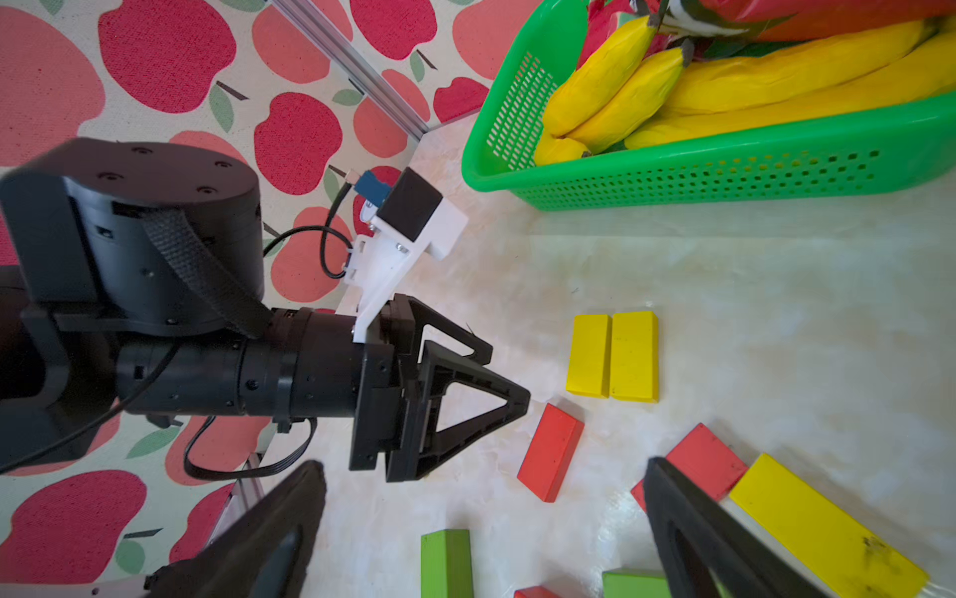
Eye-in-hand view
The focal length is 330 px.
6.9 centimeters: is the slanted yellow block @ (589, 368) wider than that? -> No
